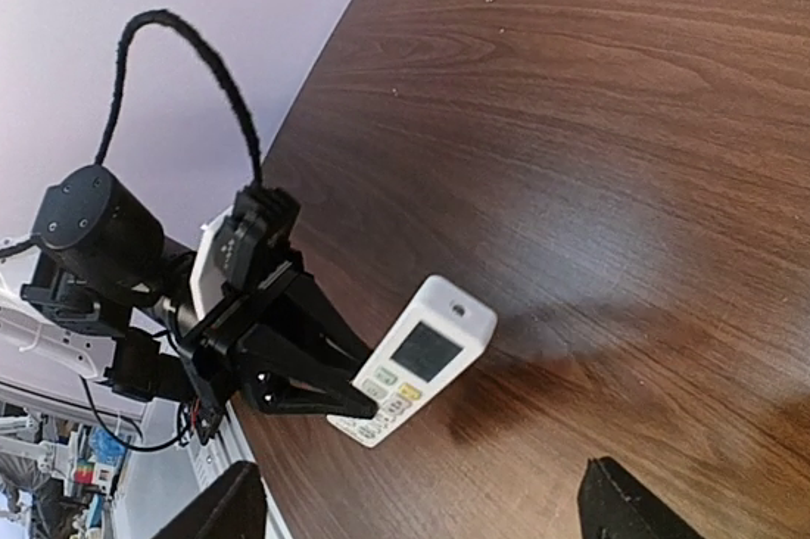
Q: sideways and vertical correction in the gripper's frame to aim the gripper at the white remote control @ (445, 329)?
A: Go 1.0 cm right and 3.2 cm down.
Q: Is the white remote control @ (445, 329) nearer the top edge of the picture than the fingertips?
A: Yes.
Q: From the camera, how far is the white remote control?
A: 20.0 cm, roughly.
